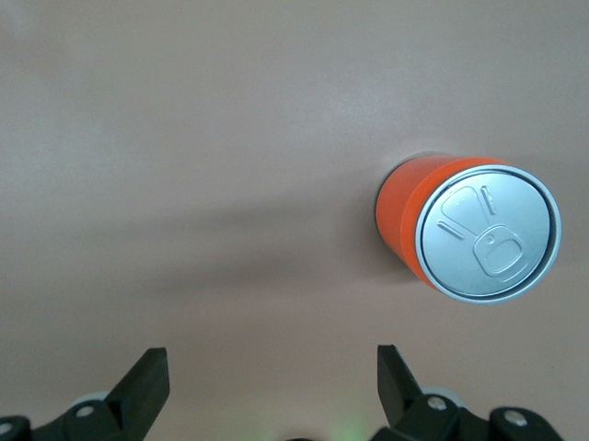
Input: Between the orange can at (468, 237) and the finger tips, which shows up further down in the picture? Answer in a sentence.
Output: In the picture, the finger tips appear further down.
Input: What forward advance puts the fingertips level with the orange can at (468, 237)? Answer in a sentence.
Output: In the pointing direction, the distance still to close between the jaws and the orange can at (468, 237) is 0.250 meters.
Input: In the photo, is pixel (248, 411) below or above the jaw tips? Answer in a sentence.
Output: In the photo, pixel (248, 411) is below the jaw tips.
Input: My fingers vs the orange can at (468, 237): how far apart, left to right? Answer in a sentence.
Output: The lateral shift required before the jaws line up with the orange can at (468, 237) is 0.213 meters to the right.
